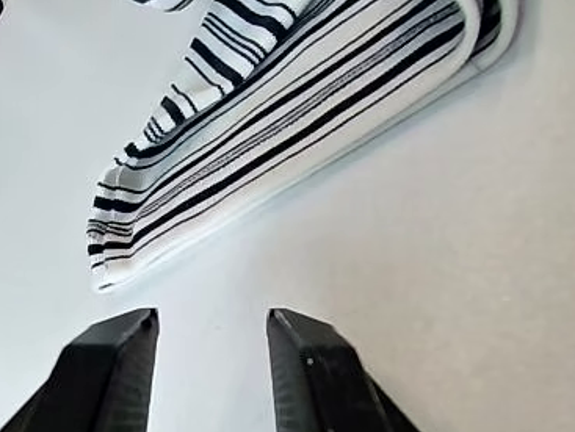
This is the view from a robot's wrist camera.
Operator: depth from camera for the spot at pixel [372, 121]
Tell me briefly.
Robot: Looks like 138 millimeters.
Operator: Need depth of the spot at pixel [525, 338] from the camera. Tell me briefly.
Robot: Its depth is about 93 millimeters.
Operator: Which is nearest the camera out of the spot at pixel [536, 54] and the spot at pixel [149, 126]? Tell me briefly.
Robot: That's the spot at pixel [536, 54].
